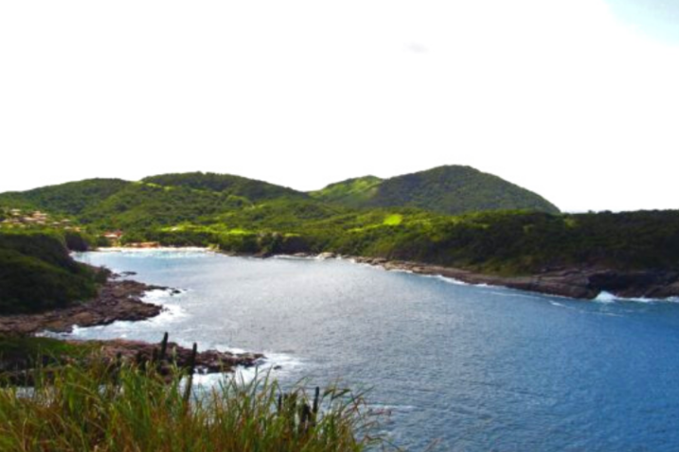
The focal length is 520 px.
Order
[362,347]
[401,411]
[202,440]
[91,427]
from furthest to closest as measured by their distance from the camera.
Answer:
[362,347]
[401,411]
[91,427]
[202,440]

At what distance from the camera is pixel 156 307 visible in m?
71.7

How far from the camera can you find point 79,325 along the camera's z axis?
6105 cm

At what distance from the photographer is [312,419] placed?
5.07 meters

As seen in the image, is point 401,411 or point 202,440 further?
point 401,411

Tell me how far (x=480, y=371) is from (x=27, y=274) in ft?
198

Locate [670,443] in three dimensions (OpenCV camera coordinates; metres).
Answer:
(21.38, 14.17, 34.32)

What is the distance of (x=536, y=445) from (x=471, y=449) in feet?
14.6

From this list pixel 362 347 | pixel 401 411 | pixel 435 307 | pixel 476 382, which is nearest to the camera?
pixel 401 411

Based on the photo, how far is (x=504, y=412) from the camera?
38230mm

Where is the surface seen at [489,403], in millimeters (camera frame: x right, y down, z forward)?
(11354, 13588, 39961)

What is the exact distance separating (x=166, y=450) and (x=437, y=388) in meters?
41.4

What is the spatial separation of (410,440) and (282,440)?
2997 centimetres

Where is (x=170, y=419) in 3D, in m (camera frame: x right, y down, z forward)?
(-1.59, 1.83, 4.83)

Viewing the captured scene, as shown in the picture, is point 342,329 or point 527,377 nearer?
point 527,377

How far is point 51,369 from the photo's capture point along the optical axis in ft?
19.4

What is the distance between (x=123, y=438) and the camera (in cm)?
455

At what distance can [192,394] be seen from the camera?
19.1 feet

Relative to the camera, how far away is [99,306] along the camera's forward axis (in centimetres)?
7012

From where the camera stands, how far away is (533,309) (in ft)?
248

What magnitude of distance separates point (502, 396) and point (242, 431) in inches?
1621

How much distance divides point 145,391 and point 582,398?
44346 millimetres

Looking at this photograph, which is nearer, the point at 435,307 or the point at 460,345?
the point at 460,345
